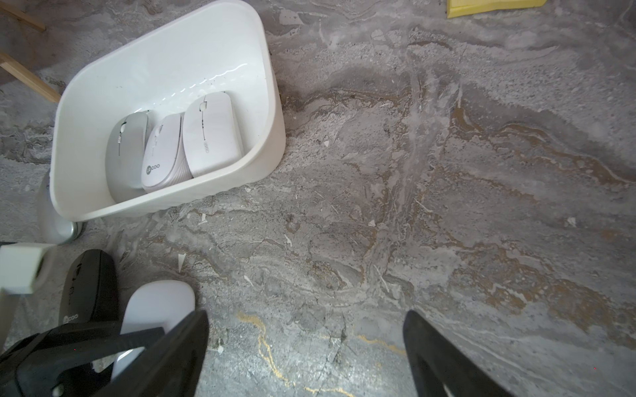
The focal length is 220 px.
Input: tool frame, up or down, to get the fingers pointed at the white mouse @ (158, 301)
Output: Down.
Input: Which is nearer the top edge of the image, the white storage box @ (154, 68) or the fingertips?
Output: The white storage box @ (154, 68).
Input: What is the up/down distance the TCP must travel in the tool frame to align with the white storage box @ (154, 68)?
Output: Up: 4in.
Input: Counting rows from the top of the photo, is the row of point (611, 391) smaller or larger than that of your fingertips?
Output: Larger.
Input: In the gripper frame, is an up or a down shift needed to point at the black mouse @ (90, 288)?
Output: Down.
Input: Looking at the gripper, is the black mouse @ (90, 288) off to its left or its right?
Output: Left.
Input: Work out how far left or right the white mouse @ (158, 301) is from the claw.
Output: Left: 6in.
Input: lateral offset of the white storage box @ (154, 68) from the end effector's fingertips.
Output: Left: 7in.
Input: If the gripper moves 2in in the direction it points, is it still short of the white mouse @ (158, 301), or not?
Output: Yes.
